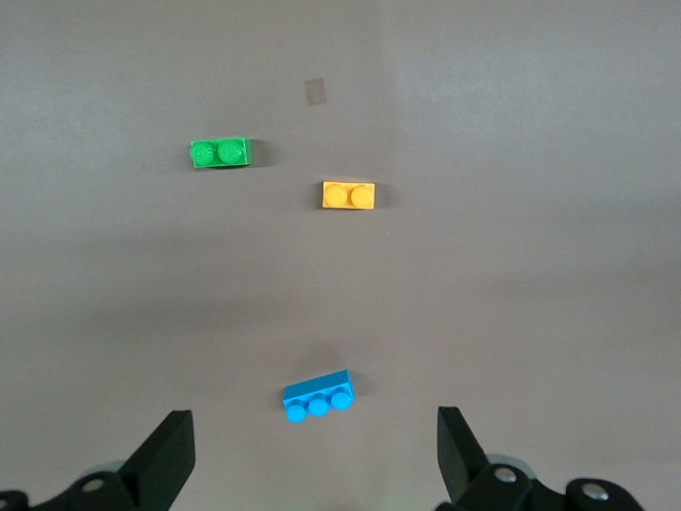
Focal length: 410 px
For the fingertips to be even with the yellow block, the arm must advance 33.9 centimeters.
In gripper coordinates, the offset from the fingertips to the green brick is 13.2 centimeters left, 15.9 centimeters up and 32.3 centimeters forward.
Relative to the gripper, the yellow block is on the right.
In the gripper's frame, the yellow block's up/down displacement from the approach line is 10.9 centimeters up.
